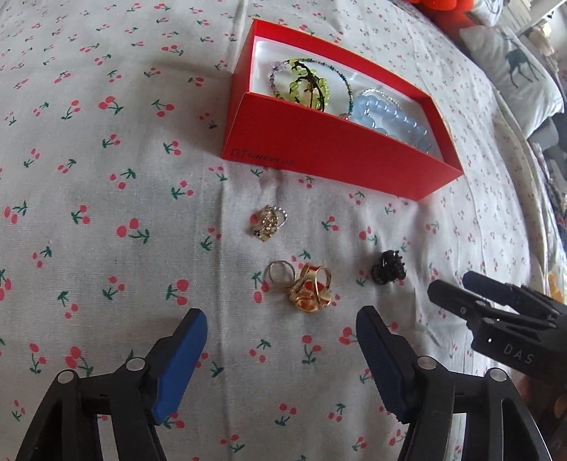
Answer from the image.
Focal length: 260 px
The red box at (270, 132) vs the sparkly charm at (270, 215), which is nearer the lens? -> The red box
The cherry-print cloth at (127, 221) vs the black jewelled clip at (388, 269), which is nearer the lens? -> The cherry-print cloth
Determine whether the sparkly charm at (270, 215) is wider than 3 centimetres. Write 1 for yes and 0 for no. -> 0
